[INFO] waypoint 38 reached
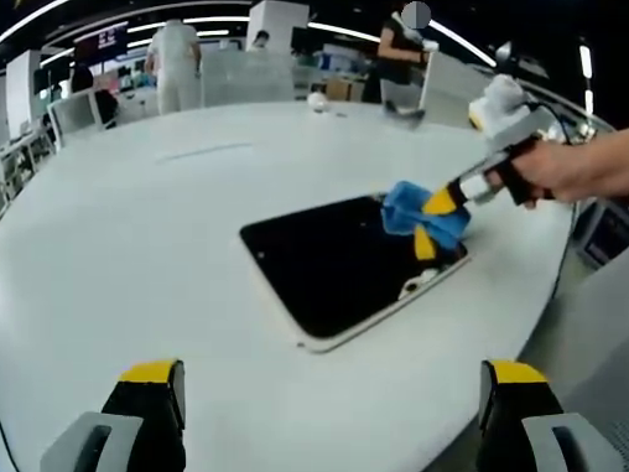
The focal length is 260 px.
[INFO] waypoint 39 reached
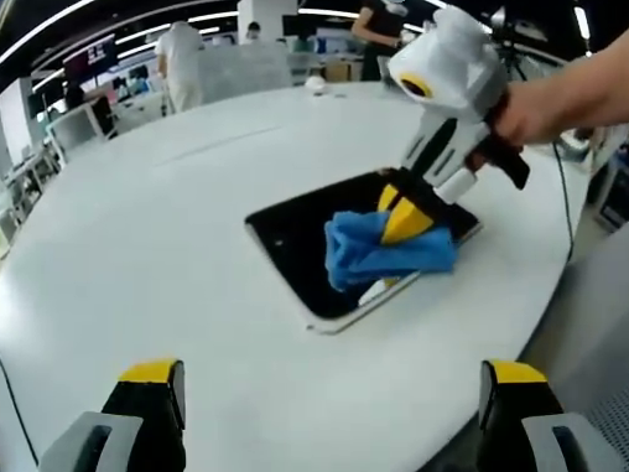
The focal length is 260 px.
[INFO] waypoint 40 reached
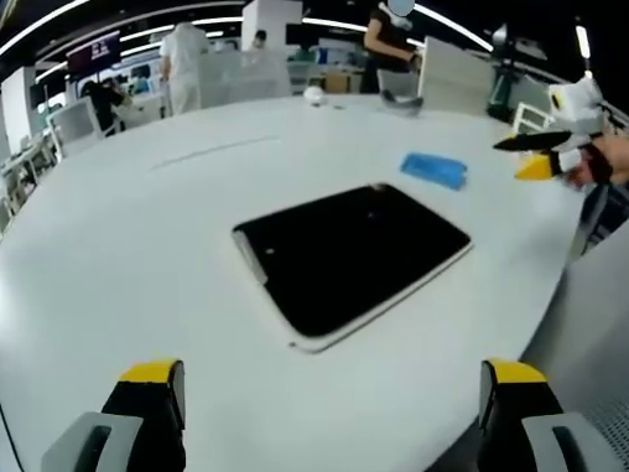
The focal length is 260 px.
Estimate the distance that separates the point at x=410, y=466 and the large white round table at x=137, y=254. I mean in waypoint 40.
0.315 metres.

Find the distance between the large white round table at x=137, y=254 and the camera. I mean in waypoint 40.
0.247 metres.

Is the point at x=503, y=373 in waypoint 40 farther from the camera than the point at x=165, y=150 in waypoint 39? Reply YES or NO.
NO.

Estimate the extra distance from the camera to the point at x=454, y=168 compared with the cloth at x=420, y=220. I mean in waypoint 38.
0.232 metres.

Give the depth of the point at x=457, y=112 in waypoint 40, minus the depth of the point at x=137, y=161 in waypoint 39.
0.668 metres.

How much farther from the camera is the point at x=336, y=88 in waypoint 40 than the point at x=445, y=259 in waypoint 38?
3.442 metres.

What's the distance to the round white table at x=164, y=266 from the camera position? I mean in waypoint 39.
0.236 metres.

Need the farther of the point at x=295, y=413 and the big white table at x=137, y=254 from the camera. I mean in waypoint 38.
The big white table at x=137, y=254.

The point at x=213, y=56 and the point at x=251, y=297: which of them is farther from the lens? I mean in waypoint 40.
The point at x=213, y=56.

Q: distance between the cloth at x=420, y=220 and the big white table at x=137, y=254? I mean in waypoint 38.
0.346 metres.

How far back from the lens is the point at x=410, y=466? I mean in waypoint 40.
0.104 metres.

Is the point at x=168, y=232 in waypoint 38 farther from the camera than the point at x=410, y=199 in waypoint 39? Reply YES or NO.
YES.

